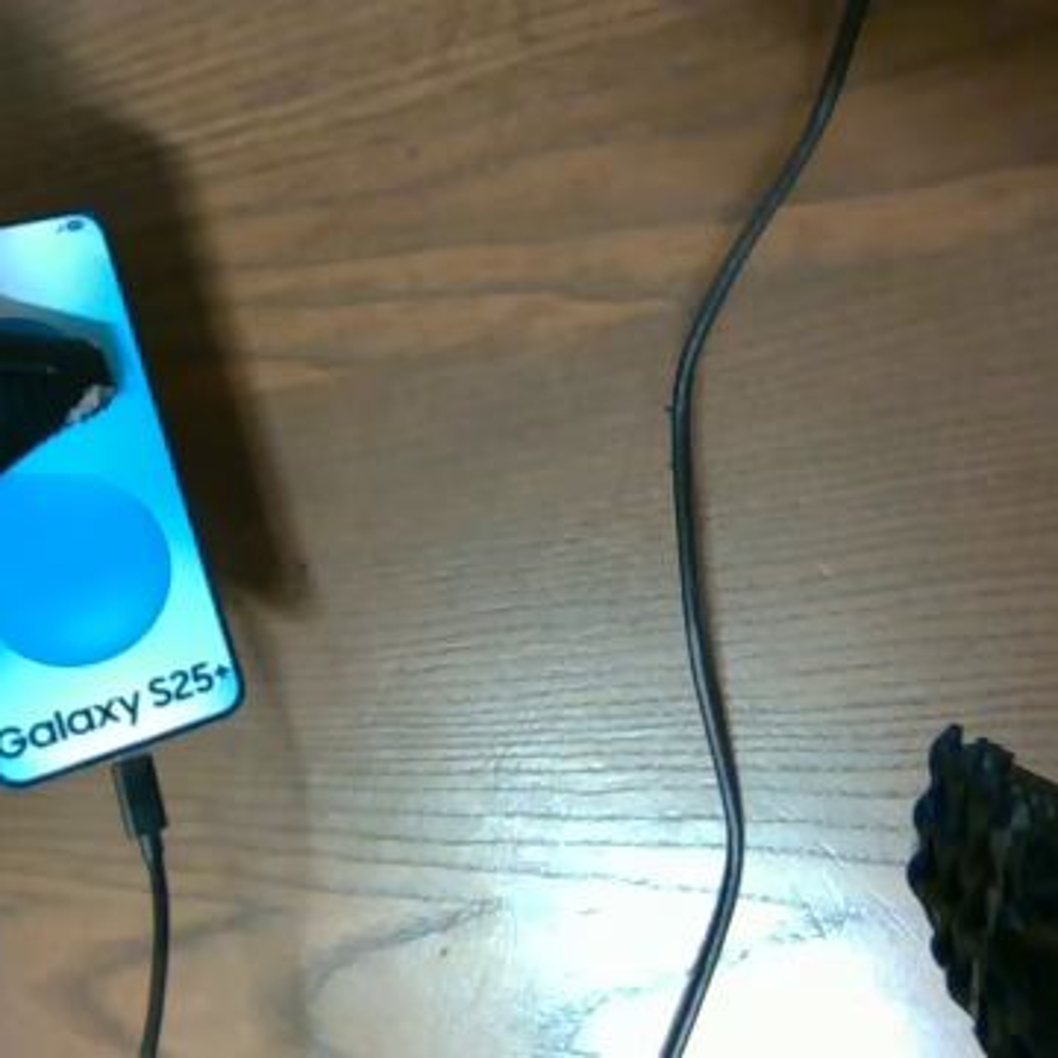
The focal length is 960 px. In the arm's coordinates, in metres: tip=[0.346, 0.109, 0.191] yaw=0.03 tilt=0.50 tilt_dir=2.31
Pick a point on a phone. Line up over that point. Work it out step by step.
Phone: pixel (66, 571)
Where the gripper would land: (645, 611)
Offset right in the picture ≈ -0.156 m
Offset up in the picture ≈ 0.011 m
Picture right, in the arm's axes = (cos(yaw), sin(yaw)) = (cos(0.03), sin(0.03)) = (1.000, 0.030)
Picture up, in the arm's axes = (-sin(yaw), cos(yaw)) = (-0.030, 1.000)
Move = offset right · picture right + offset up · picture up = -0.156 · (1.000, 0.030) + 0.011 · (-0.030, 1.000) = (-0.156, 0.006) m
Goal = tip + move = (0.346, 0.109) + (-0.156, 0.006) = (0.190, 0.115) m
Length of the move = √((-0.156)² + 0.006²) = 0.156 m
Lined up before moving (within 0.02 m)? 0.156 ≥ 0.02, so no
